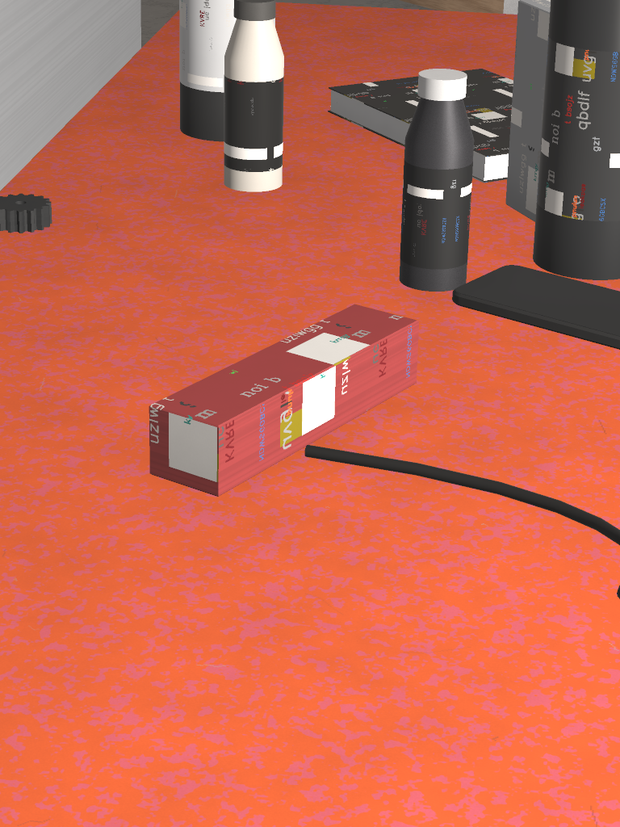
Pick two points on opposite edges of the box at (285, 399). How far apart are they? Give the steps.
Real span ~ 5.8 cm
Opposite edges: (261, 350), (308, 444)
Apparent span = sqrt((308 - 261)**2 + (444 - 350)**2) = 105 px
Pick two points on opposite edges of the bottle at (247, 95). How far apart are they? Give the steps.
Real span ~ 4.2 cm
Opposite edges: (225, 95), (283, 96)
Apparent span = sqrt((283 - 225)**2 + (96 - 95)**2) = 58 px
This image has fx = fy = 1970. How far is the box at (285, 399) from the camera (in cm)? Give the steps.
Distance from the camera = focal length * real span / apparent span = 1970 * 5.8 / 105 = 108.8 cm
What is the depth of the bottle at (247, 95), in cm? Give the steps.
Distance from the camera = focal length * real span / apparent span = 1970 * 4.2 / 58 = 142.7 cm
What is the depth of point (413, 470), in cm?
100.0
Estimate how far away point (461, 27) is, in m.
1.972
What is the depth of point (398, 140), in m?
1.574
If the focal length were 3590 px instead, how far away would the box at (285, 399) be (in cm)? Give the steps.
Distance from the camera = focal length * real span / apparent span = 3590 * 5.8 / 105 = 198.3 cm
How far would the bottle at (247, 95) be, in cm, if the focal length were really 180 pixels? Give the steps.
Distance from the camera = focal length * real span / apparent span = 180 * 4.2 / 58 = 13.0 cm
